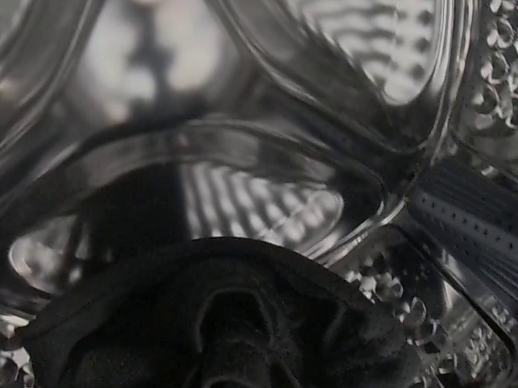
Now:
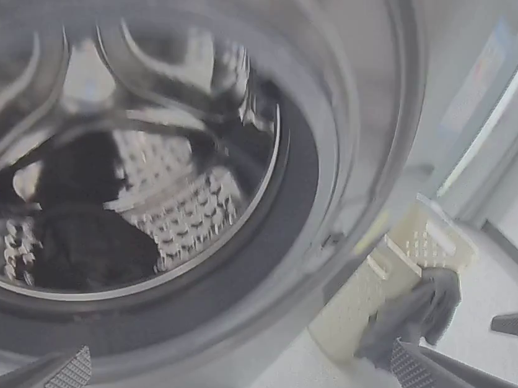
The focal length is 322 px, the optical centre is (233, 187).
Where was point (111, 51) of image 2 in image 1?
out of view
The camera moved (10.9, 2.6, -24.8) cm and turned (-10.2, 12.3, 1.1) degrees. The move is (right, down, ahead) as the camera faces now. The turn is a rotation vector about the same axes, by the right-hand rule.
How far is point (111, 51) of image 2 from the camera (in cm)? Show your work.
Same point in image 1: out of view, so can't triangulate
Depth ~ 37.1 cm
